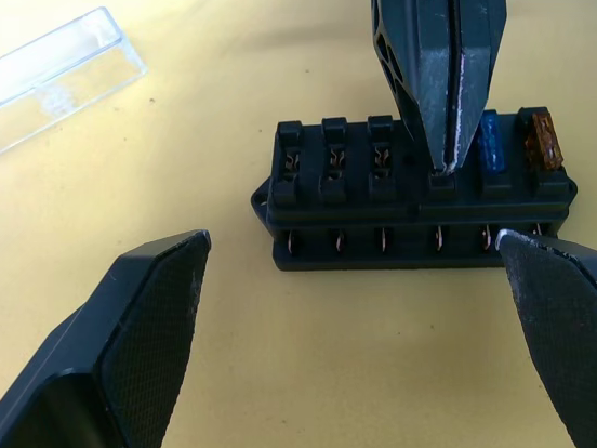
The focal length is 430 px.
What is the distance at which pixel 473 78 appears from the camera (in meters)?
0.10

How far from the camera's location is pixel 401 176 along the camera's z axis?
0.12m

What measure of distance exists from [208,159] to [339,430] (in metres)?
0.11

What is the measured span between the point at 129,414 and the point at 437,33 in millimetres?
101

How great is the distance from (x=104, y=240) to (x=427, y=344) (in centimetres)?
12.2

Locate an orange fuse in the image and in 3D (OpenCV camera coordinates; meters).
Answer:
(541, 137), at (0.066, -0.024, 0.112)

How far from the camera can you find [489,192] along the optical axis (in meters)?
0.11

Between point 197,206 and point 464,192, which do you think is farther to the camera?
point 197,206

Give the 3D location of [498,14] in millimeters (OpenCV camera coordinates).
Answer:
(48, -51, 98)

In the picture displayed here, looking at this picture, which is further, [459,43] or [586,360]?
[459,43]

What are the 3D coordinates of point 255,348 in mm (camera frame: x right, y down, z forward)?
(-13, 38, 132)

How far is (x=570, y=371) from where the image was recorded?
0.240 feet

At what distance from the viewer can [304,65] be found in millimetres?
188

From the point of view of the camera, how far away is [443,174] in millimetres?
113

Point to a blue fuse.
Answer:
(490,140)

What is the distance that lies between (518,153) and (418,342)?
0.06m

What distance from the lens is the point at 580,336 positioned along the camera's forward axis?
0.07 metres

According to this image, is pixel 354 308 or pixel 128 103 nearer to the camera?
pixel 354 308

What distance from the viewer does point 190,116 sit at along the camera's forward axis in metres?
0.19
